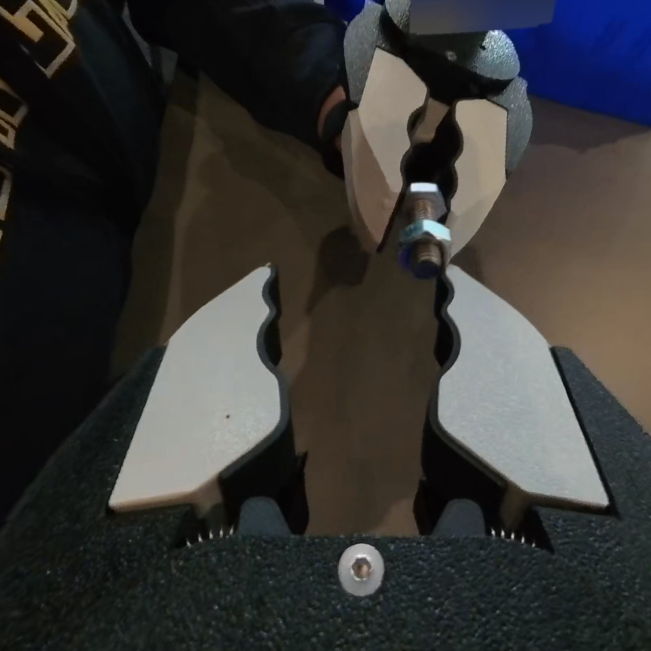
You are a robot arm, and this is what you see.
Q: Between the surface at (463, 184) and the surface at (63, 62), how far is it?
Options: 19.9 cm | 30.3 cm
A: 19.9 cm
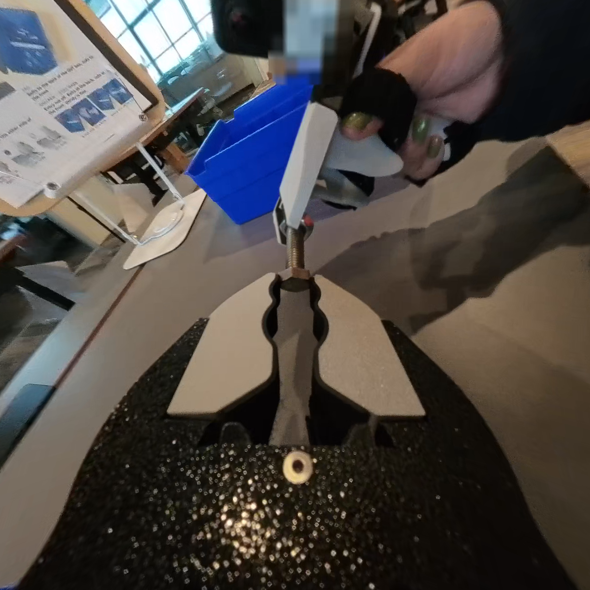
Q: Between the surface at (166, 29) and the surface at (362, 523), how far is it?
Options: 333.1 cm | 710.0 cm
A: 710.0 cm
